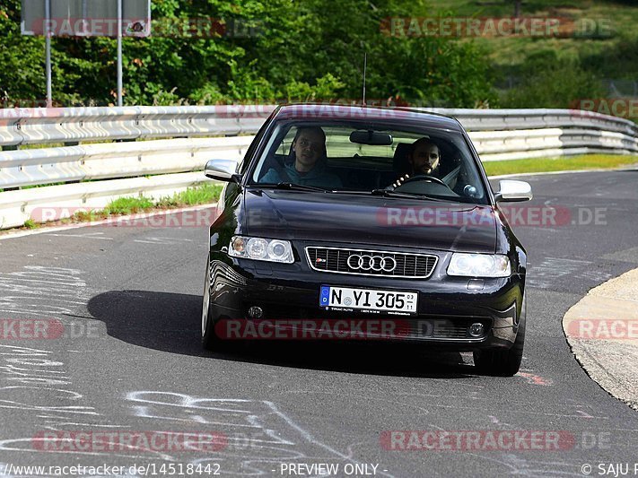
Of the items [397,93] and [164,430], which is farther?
[397,93]

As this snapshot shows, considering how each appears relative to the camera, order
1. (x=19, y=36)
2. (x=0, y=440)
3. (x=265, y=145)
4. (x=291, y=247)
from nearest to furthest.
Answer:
(x=0, y=440)
(x=291, y=247)
(x=265, y=145)
(x=19, y=36)

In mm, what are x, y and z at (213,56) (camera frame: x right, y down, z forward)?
(-2621, -4508, 62667)

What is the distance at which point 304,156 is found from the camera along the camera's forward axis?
16235mm

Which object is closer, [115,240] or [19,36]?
[115,240]

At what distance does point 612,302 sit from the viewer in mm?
19897

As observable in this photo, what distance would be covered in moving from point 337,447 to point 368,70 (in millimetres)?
69222

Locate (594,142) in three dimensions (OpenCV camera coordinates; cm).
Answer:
(644, -226, 5913)

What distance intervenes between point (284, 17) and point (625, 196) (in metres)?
30.6

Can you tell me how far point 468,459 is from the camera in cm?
1053

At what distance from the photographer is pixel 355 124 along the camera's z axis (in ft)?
55.0

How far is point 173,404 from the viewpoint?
38.2 ft

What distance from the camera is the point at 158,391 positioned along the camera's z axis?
1214cm

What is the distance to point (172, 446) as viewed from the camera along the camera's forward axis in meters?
10.2

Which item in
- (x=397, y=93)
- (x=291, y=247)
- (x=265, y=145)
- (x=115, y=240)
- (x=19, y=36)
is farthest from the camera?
(x=397, y=93)

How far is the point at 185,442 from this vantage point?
1035cm

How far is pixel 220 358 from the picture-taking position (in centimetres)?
1405

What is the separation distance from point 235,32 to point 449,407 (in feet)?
168

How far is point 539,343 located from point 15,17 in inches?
1549

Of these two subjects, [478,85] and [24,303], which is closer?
[24,303]

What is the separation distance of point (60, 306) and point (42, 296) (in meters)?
0.69

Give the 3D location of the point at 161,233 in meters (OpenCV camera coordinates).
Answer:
(-1.54, -0.05, 24.68)

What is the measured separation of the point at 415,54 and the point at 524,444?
225ft
